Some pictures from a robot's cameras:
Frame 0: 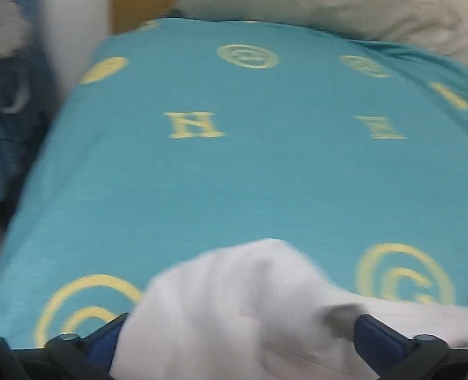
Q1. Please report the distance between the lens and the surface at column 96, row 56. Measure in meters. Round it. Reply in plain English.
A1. About 0.44 m from the camera.

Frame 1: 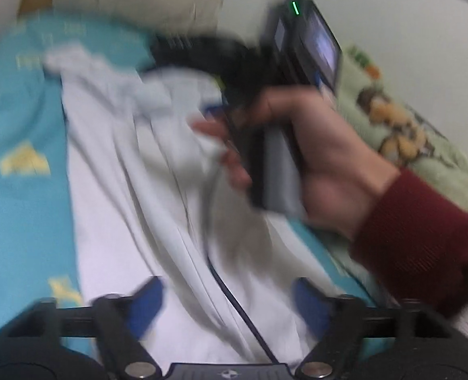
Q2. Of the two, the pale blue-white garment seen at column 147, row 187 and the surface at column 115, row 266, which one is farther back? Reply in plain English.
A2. Farther: the pale blue-white garment seen at column 147, row 187

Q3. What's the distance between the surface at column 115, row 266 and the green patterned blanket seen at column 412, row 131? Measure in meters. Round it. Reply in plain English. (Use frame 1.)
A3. About 0.48 m apart.

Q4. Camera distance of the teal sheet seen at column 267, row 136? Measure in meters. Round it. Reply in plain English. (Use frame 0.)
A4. 0.28 m or so.

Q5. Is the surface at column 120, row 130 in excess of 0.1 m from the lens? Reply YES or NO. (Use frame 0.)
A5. YES

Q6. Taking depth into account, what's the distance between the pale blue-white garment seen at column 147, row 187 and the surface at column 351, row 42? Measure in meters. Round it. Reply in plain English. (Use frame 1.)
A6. Roughly 1.07 m.

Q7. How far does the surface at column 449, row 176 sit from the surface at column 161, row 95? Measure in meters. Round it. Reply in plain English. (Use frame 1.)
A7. Straight line: 0.50 m.

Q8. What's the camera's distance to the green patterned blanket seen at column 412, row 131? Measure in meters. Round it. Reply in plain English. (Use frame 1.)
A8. The camera is 0.44 m from the green patterned blanket seen at column 412, row 131.

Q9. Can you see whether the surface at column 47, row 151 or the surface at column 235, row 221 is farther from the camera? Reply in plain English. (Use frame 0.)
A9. The surface at column 47, row 151 is the more distant one.

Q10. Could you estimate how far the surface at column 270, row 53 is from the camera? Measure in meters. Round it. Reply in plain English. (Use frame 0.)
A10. 0.45 m.

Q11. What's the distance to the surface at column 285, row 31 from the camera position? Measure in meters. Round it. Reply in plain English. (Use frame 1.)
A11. Estimated at 0.20 m.

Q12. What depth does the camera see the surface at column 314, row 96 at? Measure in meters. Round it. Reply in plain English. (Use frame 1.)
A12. It's about 0.20 m away.

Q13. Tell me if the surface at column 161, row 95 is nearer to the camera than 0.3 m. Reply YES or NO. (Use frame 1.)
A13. NO

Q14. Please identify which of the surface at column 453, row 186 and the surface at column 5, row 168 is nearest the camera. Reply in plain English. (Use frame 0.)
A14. The surface at column 453, row 186 is closer.

